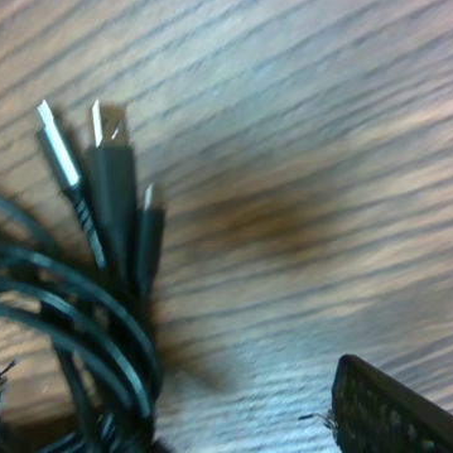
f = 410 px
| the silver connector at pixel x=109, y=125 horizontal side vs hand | left |
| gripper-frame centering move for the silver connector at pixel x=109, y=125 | left 2.1 centimetres / up 4.4 centimetres |
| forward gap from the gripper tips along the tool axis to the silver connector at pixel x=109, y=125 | 6.6 centimetres |
